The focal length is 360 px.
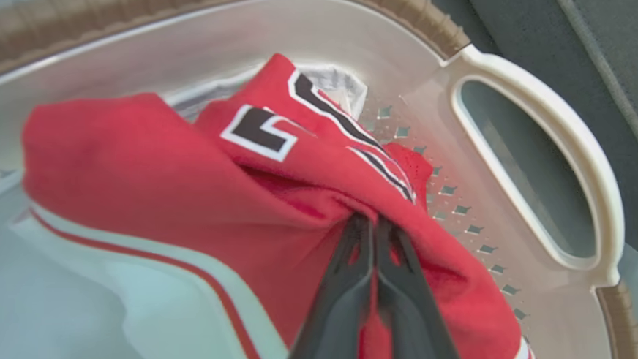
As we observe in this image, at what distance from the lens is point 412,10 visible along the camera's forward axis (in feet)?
0.42

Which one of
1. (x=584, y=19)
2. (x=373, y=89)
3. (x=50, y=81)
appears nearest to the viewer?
(x=50, y=81)

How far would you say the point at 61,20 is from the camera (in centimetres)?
9.3

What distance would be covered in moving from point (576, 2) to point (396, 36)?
0.18 meters

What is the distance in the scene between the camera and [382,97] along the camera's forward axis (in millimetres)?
162

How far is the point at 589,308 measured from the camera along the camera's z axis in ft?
0.46

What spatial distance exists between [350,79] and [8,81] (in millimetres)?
113

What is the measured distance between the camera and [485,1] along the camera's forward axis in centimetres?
29.1

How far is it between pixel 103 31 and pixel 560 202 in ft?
1.39

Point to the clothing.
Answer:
(187,183)

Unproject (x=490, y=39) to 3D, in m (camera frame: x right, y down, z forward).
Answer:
(0.160, -0.132, 0.321)

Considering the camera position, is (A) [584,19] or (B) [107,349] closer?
(B) [107,349]

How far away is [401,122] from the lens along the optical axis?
16.6cm

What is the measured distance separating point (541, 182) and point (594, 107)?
0.13 metres

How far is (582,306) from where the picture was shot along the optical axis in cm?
14.3

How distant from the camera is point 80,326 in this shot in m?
0.16

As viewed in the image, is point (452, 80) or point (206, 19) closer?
point (206, 19)

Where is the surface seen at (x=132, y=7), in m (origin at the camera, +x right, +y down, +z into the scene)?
(-0.049, -0.045, 0.101)
